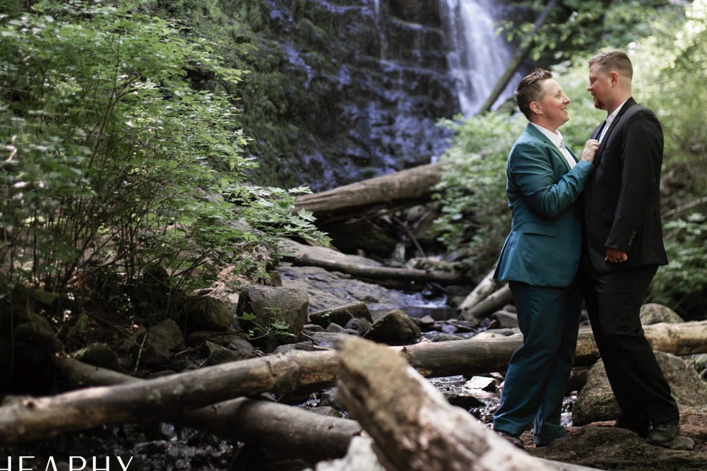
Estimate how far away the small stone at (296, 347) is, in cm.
538.7
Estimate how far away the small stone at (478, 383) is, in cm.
624.2
